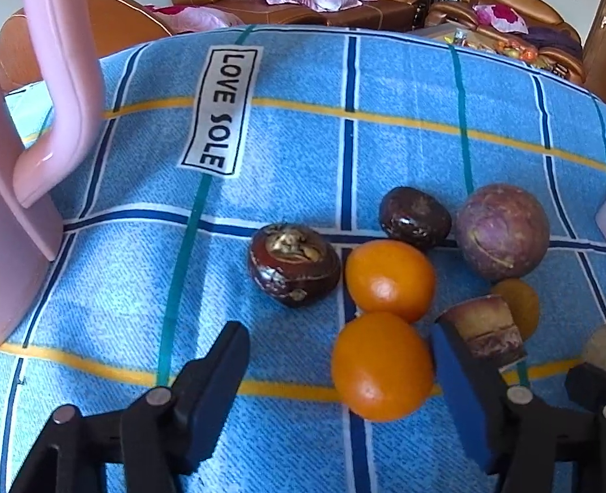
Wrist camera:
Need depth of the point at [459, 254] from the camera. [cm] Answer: It's roughly 16.8 cm from the lens.
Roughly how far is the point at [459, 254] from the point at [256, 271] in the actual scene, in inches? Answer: Around 4.1 in, point to point.
